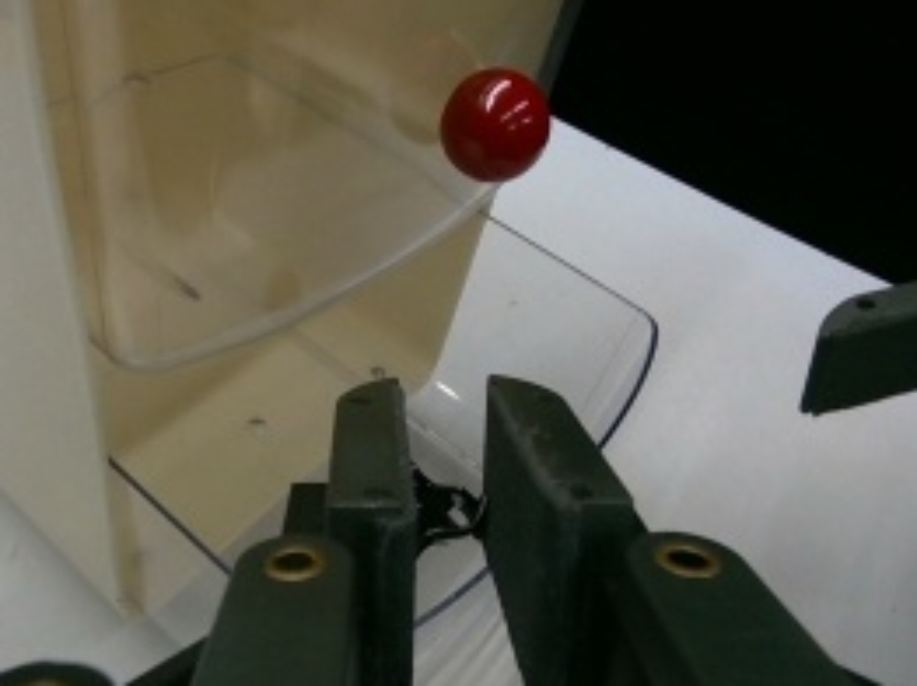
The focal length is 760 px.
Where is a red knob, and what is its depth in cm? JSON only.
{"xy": [498, 113], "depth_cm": 11.4}
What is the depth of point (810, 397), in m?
0.15
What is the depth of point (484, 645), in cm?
21.1
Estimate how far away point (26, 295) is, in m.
0.10
